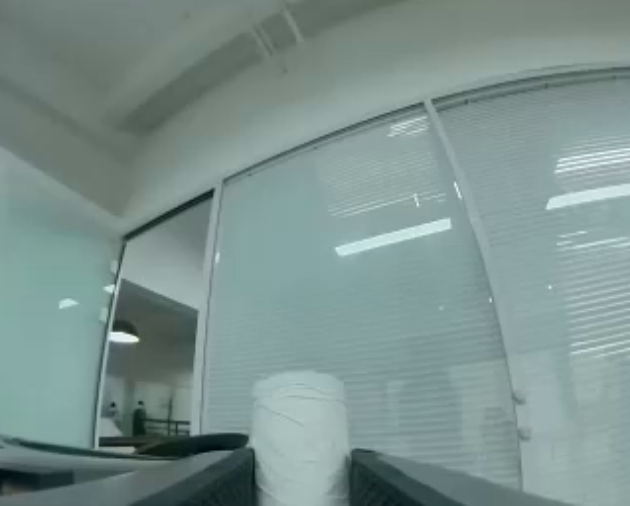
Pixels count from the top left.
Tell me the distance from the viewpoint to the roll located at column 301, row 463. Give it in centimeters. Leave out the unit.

9.3

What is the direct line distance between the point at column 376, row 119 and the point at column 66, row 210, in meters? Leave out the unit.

1.854

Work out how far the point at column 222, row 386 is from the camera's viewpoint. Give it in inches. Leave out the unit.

40.1

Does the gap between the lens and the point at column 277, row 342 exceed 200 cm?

no

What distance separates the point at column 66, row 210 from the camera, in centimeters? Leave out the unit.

152.7

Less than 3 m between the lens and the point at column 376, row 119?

yes

